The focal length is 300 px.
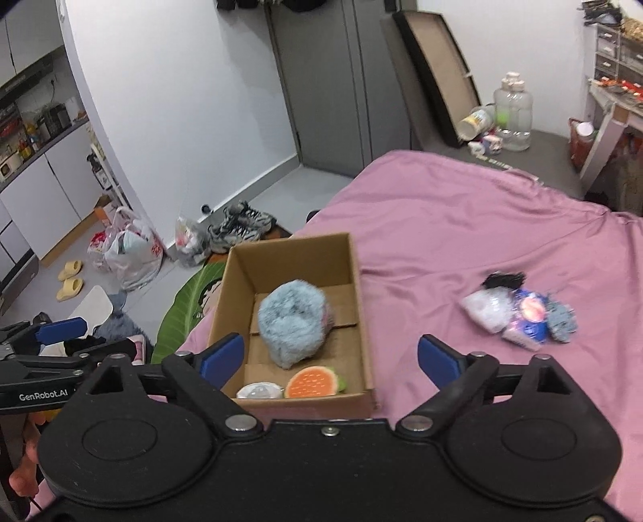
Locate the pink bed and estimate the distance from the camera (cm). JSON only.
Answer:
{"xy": [462, 225], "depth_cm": 46.7}

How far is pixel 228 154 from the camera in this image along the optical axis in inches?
53.66

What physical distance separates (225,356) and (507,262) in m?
0.41

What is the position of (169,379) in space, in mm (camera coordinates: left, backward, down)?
(47, -74, 33)

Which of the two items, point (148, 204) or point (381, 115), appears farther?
point (381, 115)

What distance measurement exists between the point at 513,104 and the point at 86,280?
2.13 m

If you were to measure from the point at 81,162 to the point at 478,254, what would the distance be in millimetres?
2523

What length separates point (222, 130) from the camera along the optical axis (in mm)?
1276

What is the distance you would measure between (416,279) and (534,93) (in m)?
0.91

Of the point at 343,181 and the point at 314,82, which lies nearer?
the point at 314,82

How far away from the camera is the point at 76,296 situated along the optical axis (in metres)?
1.25

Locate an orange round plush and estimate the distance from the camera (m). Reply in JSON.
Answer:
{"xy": [314, 382], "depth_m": 0.304}

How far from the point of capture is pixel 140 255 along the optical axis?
113.2 cm

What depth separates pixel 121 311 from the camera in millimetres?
1120

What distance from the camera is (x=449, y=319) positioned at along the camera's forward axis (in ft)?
1.18

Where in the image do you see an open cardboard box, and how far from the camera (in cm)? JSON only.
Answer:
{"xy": [289, 245], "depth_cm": 37.9}

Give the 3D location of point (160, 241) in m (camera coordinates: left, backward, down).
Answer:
(0.792, -1.247, -0.111)

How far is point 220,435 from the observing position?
0.05 meters

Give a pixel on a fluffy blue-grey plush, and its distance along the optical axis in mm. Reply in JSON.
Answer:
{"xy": [291, 321], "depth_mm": 330}

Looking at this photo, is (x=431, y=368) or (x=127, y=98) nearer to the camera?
(x=431, y=368)

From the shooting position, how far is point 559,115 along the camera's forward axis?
28.22 inches

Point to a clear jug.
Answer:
(512, 117)
